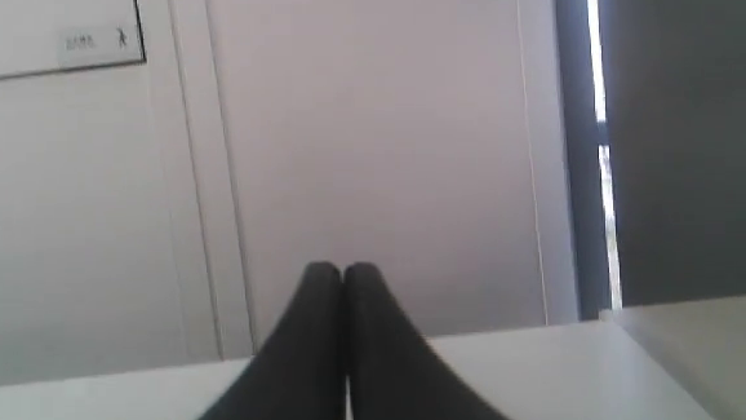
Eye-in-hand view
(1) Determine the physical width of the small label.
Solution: 6.0cm
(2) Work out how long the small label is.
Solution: 12.6cm
